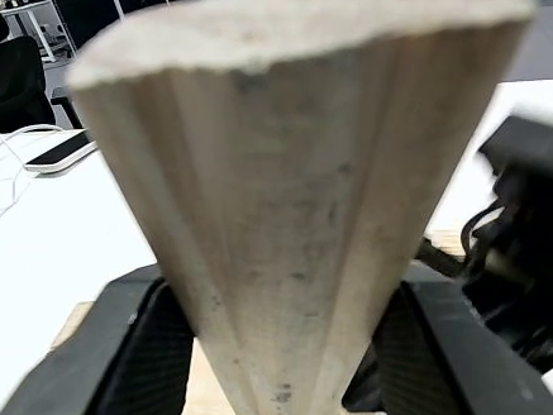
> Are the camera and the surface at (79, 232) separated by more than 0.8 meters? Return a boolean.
False
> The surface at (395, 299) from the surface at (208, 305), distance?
0.04 meters.
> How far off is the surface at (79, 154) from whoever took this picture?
0.59 meters.
